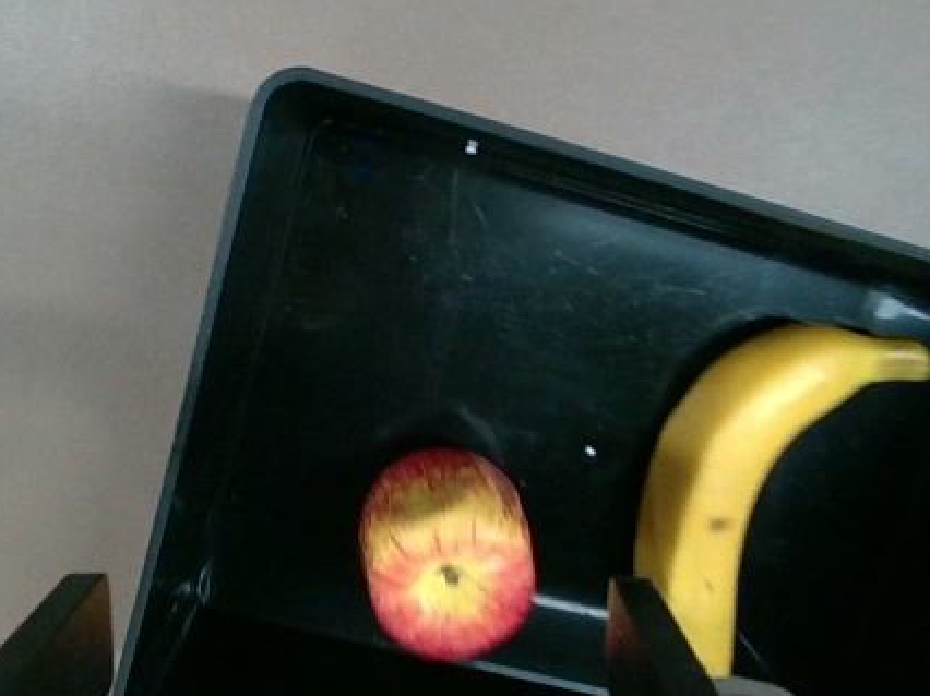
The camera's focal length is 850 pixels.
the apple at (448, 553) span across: 6.3 cm
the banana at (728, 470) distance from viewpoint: 33.2 cm
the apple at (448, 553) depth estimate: 30.6 cm
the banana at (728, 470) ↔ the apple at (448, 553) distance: 11.7 cm
